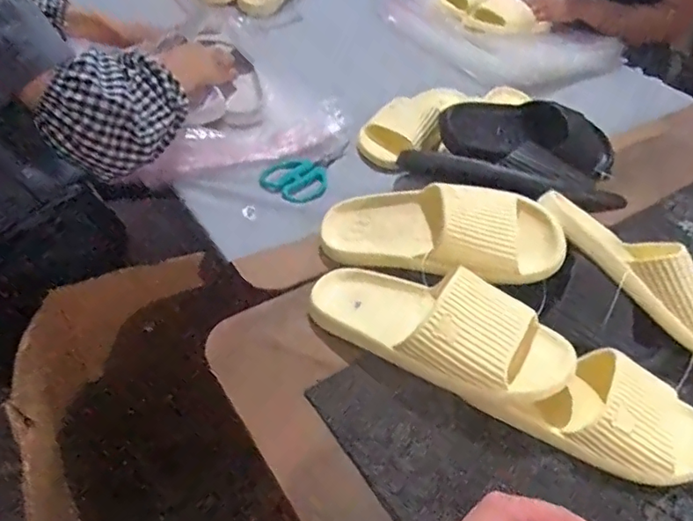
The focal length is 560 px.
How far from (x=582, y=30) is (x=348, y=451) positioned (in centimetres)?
104.0

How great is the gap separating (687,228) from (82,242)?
0.864 m

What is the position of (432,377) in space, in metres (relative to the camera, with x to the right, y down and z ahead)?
(0.079, 0.108, 0.515)

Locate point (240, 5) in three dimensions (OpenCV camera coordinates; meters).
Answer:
(-0.209, -0.502, 1.106)

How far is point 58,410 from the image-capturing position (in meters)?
0.601

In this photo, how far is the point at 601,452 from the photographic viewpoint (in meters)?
0.482

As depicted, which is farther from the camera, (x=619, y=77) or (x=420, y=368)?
(x=619, y=77)

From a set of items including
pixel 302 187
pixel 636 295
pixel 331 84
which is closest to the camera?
pixel 636 295

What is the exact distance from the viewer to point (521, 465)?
19.34 inches

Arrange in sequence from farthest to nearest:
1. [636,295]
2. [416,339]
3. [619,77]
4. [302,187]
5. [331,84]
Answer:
[331,84] > [619,77] > [302,187] > [636,295] > [416,339]

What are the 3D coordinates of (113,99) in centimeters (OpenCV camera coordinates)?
(-22.6, -15.5, 54.3)

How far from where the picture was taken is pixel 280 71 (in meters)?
1.212

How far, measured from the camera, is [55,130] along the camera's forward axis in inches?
21.28

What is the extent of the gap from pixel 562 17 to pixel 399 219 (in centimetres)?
77.5

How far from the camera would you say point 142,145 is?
57.4 centimetres

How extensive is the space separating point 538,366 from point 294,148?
0.440 meters

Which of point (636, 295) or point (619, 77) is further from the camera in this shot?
point (619, 77)

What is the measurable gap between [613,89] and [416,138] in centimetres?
49.2

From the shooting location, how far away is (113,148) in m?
0.556

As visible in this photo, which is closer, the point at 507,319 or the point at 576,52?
the point at 507,319

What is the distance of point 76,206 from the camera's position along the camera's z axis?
78.2cm

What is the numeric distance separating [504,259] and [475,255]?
31 millimetres

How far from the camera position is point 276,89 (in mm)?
1230
